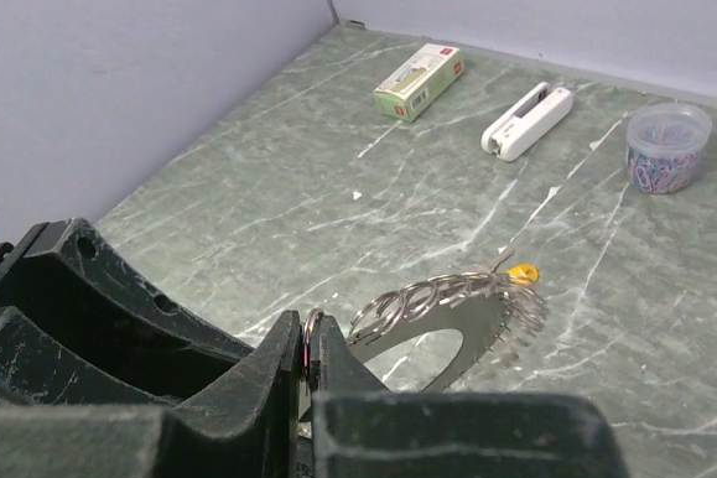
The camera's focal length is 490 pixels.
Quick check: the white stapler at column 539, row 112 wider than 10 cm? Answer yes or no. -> No
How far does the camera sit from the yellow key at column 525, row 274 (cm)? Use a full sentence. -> The distance between the lens and the yellow key at column 525, row 274 is 43.0 cm.
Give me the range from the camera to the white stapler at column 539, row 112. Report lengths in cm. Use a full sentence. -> Measured from the camera, the white stapler at column 539, row 112 is 50.5 cm away.
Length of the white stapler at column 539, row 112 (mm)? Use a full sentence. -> The estimate for the length of the white stapler at column 539, row 112 is 102 mm.
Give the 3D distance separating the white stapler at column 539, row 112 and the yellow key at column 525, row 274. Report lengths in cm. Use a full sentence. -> The distance of the white stapler at column 539, row 112 from the yellow key at column 525, row 274 is about 19.0 cm.
